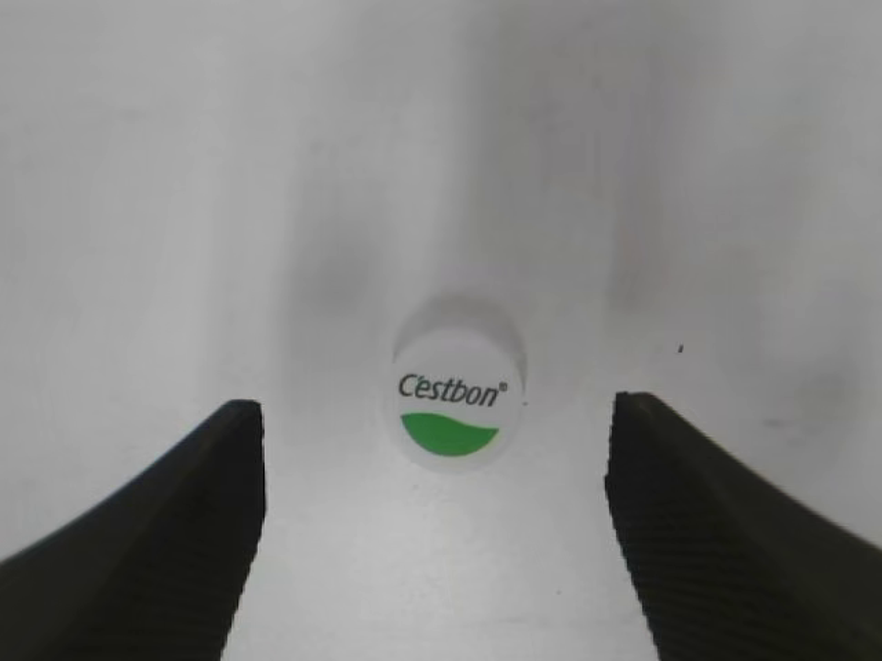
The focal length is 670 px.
> tool tip to the cap @ <458, 400>, distance please
[mm]
15 mm
